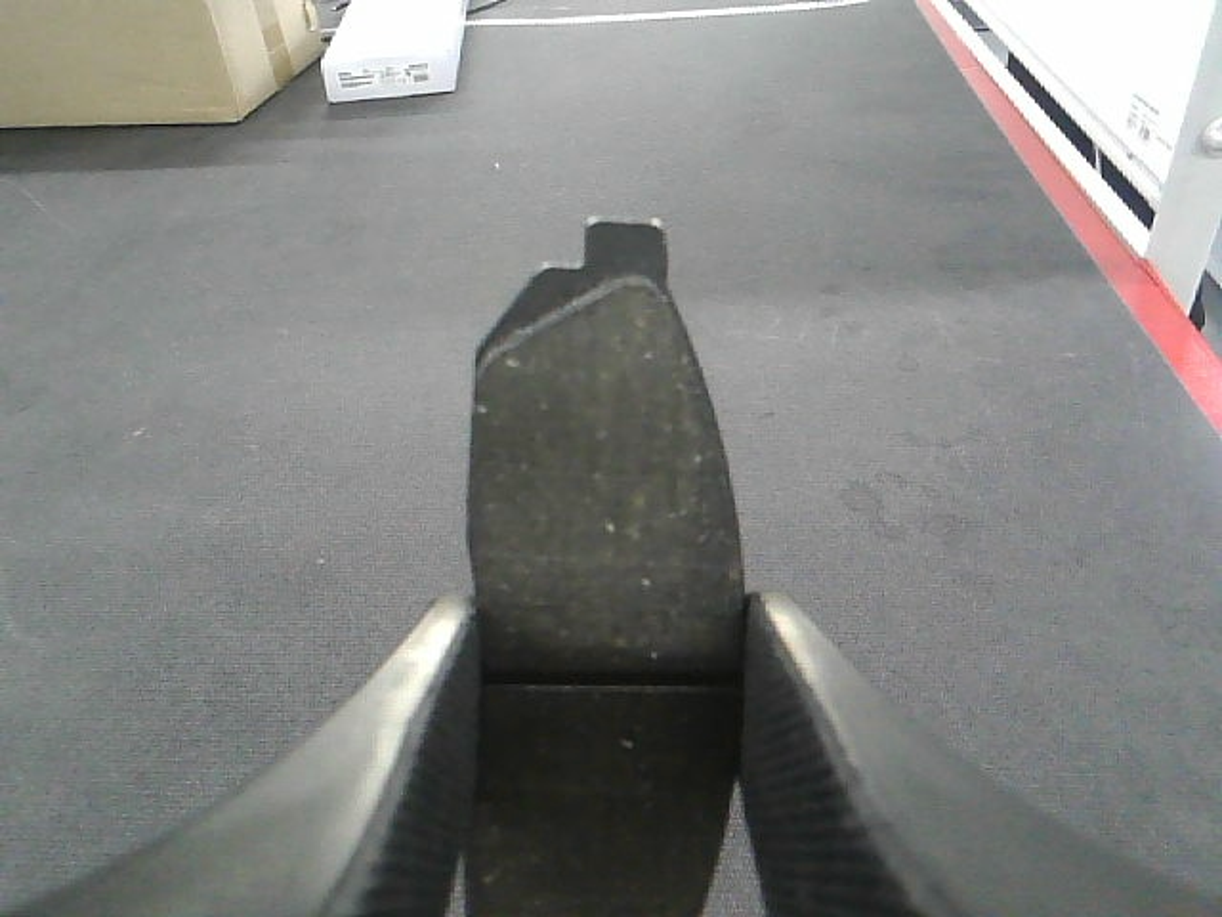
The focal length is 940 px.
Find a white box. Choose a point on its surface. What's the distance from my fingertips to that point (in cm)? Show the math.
Where the fingertips would meet: at (611, 663), depth: about 12.0 cm
White box: at (392, 48), depth: about 102.6 cm
Forward = object depth - fingertip depth = 102.6 - 12.0 = 90.6 cm
Right of the fingertips: about -23.6 cm
Down from the fingertips: about -44.0 cm
Straight-line distance = sqrt(forward^2 + right^2 + down^2) = sqrt(90.6^2 + (-23.6)^2 + (-44.0)^2) = 103.4 cm
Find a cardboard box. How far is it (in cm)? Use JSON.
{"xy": [83, 62], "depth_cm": 97.5}
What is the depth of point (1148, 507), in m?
0.46
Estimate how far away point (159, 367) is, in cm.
62.5
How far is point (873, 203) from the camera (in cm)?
74.9
